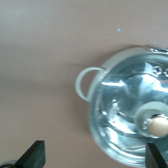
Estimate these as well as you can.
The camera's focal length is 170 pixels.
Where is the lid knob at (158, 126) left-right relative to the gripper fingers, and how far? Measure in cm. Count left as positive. -9.6
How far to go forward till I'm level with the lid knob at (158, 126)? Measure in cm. 11.4
